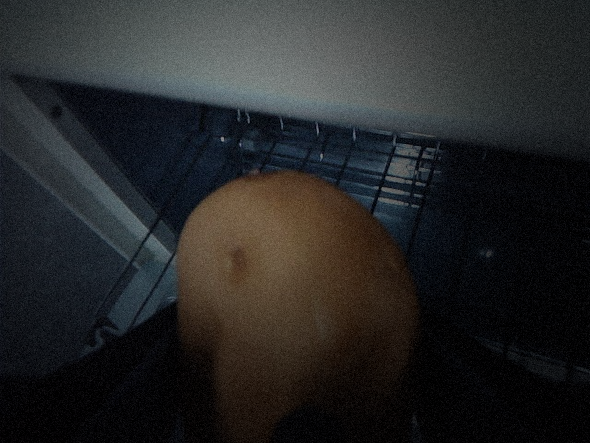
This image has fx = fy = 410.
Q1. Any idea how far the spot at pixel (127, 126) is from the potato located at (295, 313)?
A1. 155 millimetres

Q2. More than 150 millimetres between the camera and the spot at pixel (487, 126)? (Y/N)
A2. N

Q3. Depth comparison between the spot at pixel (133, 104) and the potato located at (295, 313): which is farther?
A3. the spot at pixel (133, 104)

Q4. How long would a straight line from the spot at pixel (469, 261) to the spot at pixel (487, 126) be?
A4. 168 millimetres

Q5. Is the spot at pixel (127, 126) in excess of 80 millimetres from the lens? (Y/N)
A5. Y

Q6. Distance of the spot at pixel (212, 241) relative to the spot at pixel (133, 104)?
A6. 135 millimetres

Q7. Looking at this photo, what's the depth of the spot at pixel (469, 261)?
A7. 234 millimetres

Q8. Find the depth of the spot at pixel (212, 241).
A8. 86 millimetres

